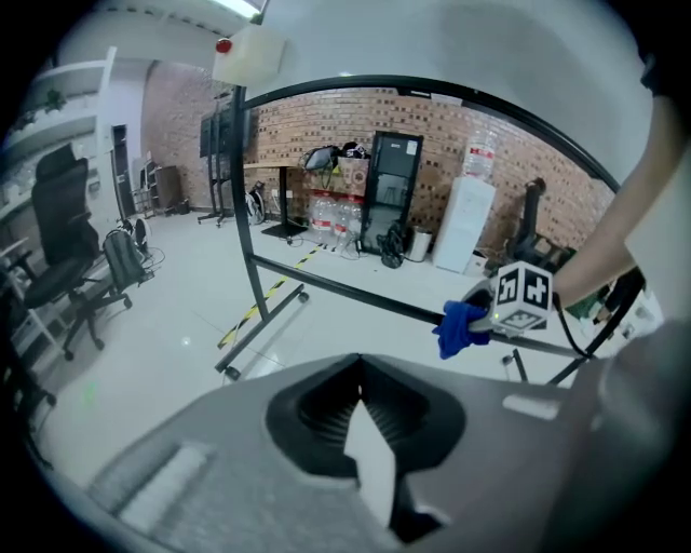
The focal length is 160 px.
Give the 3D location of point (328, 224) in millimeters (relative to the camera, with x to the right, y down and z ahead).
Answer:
(-207, -452, 1384)

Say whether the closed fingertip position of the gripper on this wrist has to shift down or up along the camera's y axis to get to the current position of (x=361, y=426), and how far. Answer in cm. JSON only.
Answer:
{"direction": "down", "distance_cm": 42.0}

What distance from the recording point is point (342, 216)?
133.0 cm

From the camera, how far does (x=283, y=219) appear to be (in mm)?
1601

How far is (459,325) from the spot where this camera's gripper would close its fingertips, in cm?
27.0

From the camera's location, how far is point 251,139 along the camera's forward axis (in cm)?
141.5

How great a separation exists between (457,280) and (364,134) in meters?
1.565

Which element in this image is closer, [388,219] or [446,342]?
[446,342]

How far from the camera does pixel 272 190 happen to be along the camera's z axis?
1.782m

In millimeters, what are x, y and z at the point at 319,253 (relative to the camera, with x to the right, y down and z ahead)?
(-278, -189, 1340)

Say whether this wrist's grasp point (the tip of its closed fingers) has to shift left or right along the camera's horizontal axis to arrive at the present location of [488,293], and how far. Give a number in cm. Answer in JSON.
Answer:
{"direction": "right", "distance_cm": 24.8}

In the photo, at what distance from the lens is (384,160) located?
1.040 metres

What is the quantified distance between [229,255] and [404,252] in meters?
1.516

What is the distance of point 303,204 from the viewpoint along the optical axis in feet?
5.845

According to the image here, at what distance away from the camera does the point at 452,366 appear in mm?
603

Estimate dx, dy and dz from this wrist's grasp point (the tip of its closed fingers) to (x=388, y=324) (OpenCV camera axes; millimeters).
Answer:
(167, 187, 676)

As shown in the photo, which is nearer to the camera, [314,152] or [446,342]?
[446,342]

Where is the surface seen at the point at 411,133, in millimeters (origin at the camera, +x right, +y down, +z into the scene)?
(532, -1285, 1154)

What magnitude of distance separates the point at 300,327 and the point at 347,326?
21.4cm

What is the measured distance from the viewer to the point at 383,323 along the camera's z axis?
2.589ft

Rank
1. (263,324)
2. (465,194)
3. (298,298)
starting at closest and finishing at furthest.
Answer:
(263,324), (298,298), (465,194)

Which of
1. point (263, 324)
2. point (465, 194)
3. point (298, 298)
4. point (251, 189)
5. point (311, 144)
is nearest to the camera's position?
point (263, 324)

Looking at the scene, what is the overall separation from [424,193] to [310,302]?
4.635ft

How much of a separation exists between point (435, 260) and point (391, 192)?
0.698 meters

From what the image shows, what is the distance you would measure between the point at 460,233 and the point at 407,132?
1.027 metres

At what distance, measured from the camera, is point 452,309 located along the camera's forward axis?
303mm

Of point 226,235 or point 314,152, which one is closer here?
point 314,152
